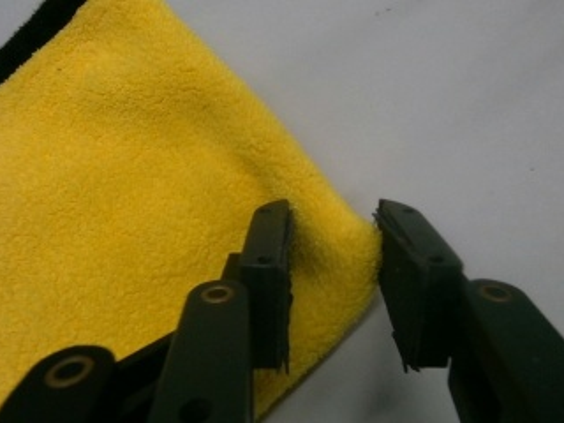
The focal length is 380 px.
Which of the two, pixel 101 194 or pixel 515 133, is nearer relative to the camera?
pixel 101 194

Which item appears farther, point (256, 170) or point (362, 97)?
point (362, 97)

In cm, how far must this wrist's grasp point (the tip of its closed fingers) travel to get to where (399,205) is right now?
2.6

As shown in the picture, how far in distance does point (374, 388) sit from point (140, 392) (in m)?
0.068

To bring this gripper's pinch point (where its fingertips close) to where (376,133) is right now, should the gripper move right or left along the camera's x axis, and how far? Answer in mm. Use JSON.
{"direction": "right", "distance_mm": 23}

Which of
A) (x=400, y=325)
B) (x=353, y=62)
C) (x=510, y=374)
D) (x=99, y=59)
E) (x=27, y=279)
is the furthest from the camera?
(x=353, y=62)

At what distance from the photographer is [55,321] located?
9.7 cm

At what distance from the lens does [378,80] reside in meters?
0.154

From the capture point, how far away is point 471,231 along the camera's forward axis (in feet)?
0.406

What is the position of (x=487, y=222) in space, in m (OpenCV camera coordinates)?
(0.068, 0.004, 0.124)

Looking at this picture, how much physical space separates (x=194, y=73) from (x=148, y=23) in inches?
1.30

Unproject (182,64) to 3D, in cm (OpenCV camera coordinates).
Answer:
(-3.2, -4.8, 12.4)

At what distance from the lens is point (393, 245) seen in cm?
8.4

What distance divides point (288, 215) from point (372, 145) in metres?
0.062

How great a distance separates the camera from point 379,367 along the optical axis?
0.108m

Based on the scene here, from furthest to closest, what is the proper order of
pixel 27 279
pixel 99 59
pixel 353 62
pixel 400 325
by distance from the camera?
pixel 353 62, pixel 99 59, pixel 27 279, pixel 400 325

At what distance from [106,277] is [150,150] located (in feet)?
0.145

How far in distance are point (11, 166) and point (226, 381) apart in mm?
110

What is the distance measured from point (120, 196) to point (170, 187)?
15 millimetres

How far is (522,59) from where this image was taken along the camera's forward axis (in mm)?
154

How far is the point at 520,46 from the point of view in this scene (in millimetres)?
158

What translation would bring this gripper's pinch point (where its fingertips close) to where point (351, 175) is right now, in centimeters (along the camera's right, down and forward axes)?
(1.2, -2.0, 2.3)

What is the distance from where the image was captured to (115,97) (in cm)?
12.8

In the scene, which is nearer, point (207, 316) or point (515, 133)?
point (207, 316)

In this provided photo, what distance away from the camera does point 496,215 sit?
0.125 m

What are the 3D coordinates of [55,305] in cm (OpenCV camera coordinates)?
(-5.8, 2.4, 9.9)

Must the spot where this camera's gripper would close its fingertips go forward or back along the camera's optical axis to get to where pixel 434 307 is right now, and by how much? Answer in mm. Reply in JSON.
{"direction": "back", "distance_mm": 42}
